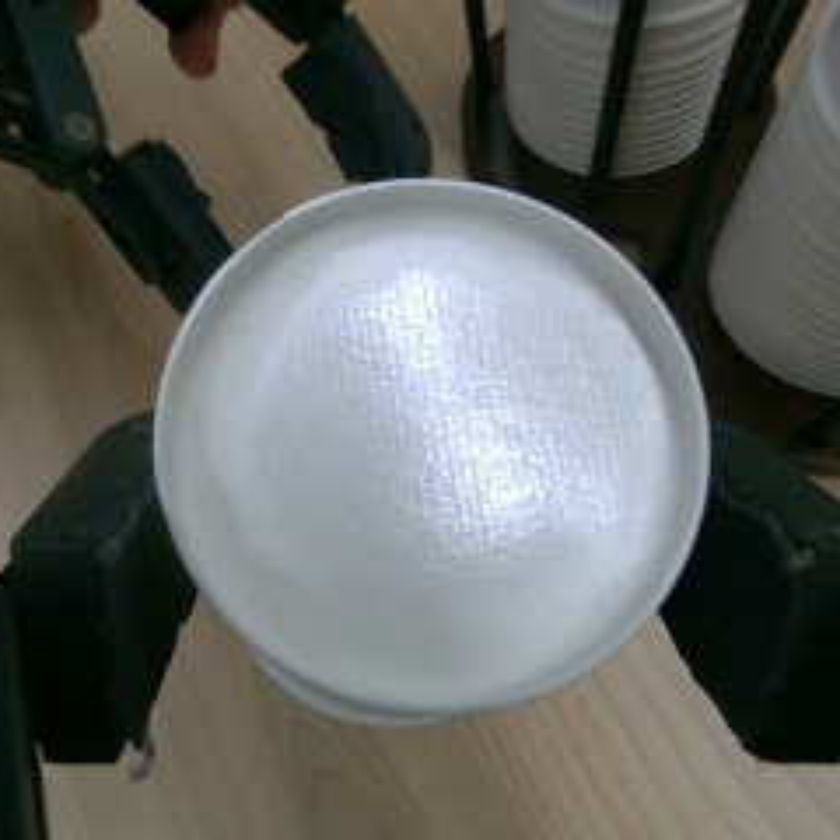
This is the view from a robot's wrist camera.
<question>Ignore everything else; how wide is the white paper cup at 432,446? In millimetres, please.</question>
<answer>56</answer>
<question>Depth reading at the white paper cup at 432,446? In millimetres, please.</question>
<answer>78</answer>
